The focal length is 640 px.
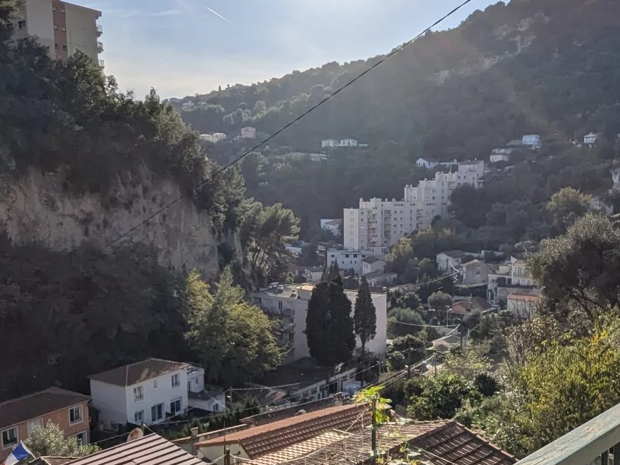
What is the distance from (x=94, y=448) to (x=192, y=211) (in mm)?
17271

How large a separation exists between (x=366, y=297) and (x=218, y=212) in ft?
30.6

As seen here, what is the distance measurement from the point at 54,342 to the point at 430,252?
111 ft

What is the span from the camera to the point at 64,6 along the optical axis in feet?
110

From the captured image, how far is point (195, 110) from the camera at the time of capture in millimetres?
80240

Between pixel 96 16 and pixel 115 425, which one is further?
pixel 96 16

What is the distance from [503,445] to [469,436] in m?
4.12

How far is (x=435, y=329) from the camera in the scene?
1512 inches

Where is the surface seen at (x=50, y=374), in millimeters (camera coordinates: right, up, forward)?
(-9834, -5469, 24569)

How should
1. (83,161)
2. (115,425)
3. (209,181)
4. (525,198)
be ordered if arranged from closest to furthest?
(115,425) < (83,161) < (209,181) < (525,198)

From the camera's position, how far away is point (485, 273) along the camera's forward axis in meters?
44.4

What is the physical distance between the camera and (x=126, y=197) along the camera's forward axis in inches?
1152

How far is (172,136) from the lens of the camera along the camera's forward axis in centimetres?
3141

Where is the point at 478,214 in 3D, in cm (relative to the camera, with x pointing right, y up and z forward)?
(1471, 151, 5489)

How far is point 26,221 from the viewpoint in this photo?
1016 inches

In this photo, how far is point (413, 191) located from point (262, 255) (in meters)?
23.7

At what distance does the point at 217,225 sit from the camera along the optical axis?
113 ft

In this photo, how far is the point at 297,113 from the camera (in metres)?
71.7

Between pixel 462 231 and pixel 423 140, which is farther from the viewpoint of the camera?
pixel 423 140

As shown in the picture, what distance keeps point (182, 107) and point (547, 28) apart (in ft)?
147

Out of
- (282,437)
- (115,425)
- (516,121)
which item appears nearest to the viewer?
(282,437)

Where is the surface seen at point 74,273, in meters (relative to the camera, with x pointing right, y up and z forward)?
(-9.61, -1.75, 26.68)
